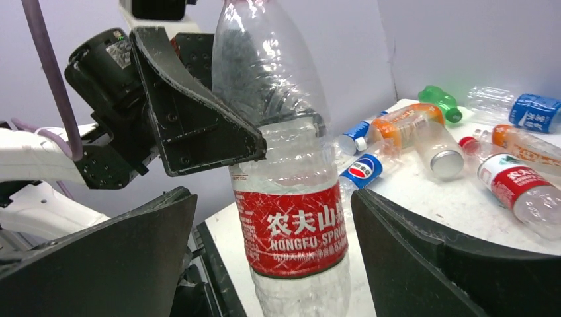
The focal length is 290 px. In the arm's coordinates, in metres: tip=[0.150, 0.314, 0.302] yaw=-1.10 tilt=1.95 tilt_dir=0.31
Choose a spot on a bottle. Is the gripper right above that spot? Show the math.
Bottle: pixel (526, 194)
Where the gripper would land: (280, 210)
Gap right in the image: about 0.268 m
Gap up in the image: about 0.190 m
Image right, in the arm's axes = (cos(yaw), sin(yaw)) = (cos(-1.10), sin(-1.10)) = (0.454, -0.891)
Image up, in the arm's axes = (-sin(yaw), cos(yaw)) = (0.891, 0.454)
Move = gap right * image right + gap up * image up = 0.268 * (0.454, -0.891) + 0.190 * (0.891, 0.454) = (0.291, -0.153) m
New position = tip + move = (0.150, 0.314) + (0.291, -0.153) = (0.441, 0.161) m
Distance to move = sqrt(0.291^2 + (-0.153)^2) = 0.329 m
Lined up (within 0.02 m)? 0.329 >= 0.02, so no
